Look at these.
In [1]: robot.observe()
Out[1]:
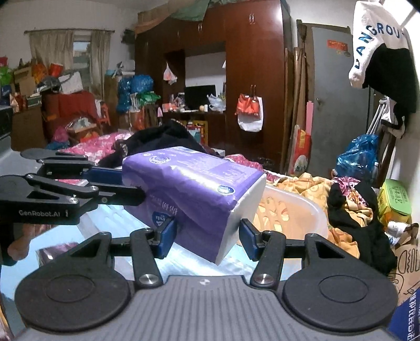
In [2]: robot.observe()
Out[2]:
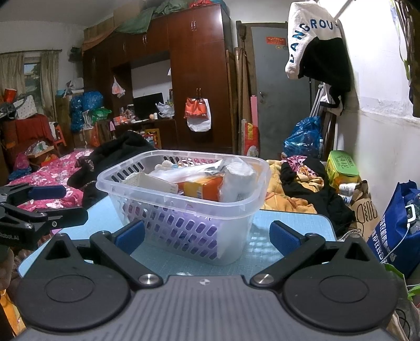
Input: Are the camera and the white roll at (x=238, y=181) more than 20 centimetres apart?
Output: Yes.
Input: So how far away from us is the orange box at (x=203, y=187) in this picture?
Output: 30 centimetres.
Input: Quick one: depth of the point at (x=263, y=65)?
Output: 230 centimetres.
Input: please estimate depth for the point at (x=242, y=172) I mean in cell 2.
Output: 26 centimetres.
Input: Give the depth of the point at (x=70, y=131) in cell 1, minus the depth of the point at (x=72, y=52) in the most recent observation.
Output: -39 centimetres.
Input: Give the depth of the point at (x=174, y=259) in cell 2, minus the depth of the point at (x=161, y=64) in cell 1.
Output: -254 centimetres.
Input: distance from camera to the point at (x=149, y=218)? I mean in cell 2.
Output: 31 centimetres.
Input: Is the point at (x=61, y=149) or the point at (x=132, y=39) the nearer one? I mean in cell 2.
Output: The point at (x=132, y=39).
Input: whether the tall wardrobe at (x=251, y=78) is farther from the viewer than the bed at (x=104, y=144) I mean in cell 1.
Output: Yes.
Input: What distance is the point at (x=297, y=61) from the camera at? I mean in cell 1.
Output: 208 centimetres.
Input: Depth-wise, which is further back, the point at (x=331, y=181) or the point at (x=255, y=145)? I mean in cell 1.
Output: The point at (x=255, y=145).
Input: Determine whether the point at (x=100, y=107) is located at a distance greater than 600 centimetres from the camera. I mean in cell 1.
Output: No.
